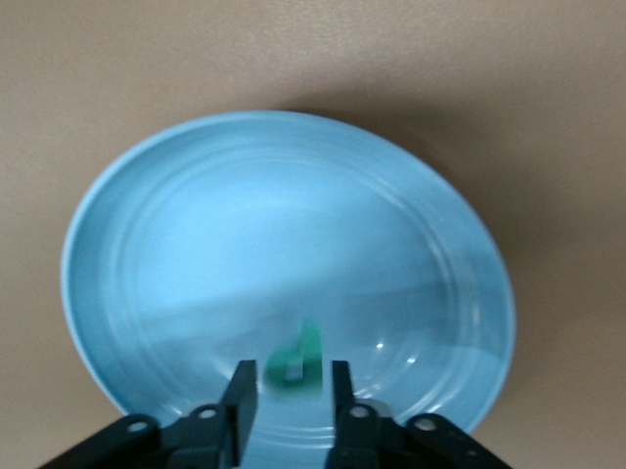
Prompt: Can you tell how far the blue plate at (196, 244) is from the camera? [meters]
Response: About 0.169m.

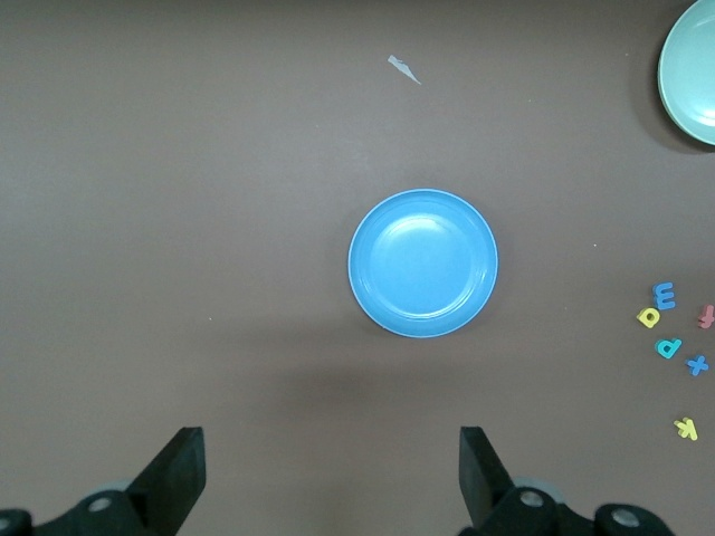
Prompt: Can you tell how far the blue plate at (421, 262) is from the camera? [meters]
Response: About 0.585m.

